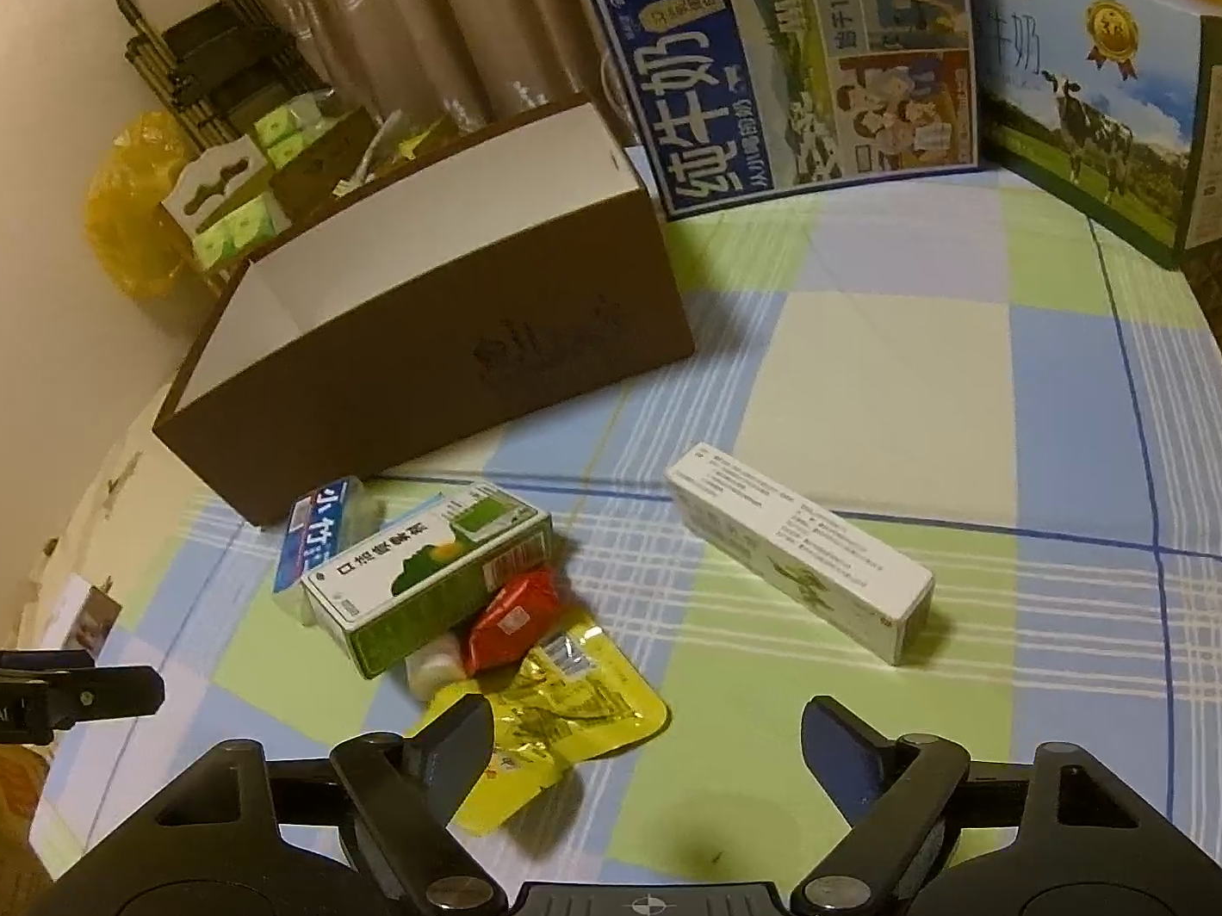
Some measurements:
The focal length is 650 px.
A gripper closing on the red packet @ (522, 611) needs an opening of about 0.03 m.
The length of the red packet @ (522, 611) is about 0.06 m.
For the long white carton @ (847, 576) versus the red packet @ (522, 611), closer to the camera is the long white carton.
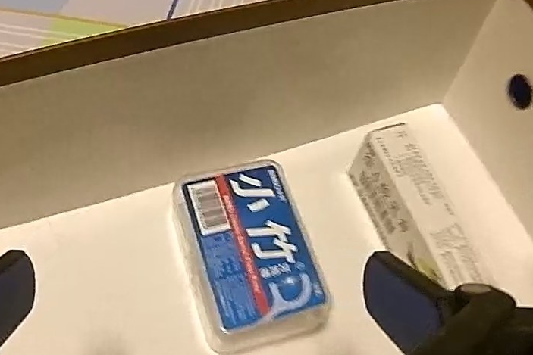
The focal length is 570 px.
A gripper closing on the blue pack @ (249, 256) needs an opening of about 0.05 m.
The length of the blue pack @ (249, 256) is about 0.08 m.
